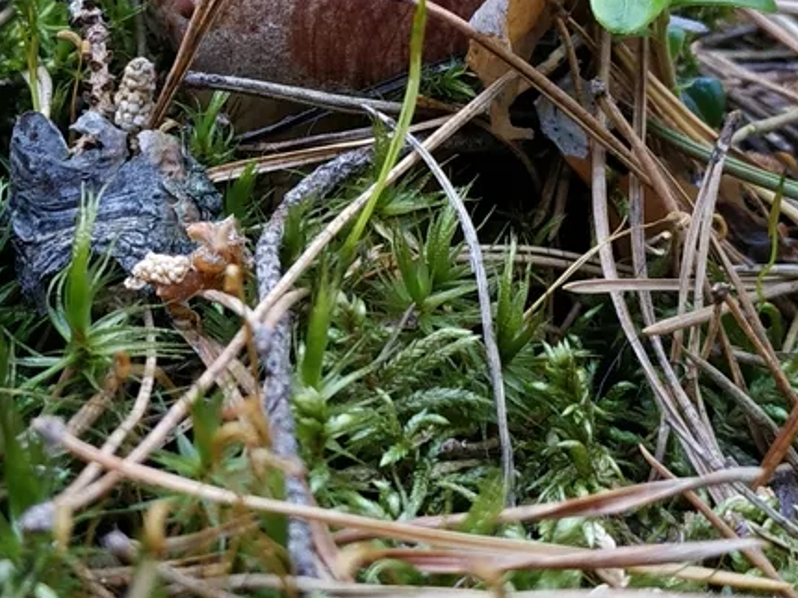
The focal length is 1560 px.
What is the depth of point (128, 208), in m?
0.225
